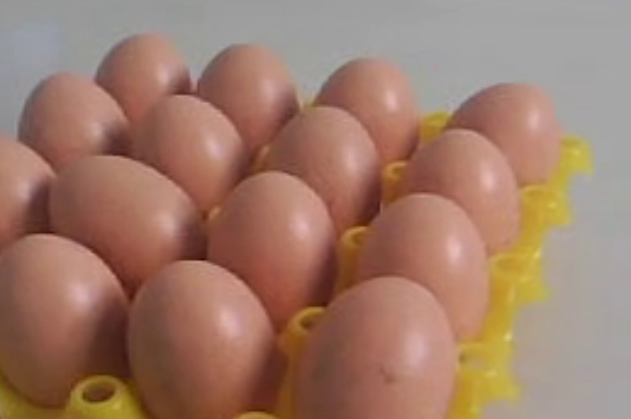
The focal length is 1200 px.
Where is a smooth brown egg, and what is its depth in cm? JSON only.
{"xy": [57, 308], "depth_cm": 34.3}
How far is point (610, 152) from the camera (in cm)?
52.9
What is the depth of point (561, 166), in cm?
43.9
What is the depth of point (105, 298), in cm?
35.3
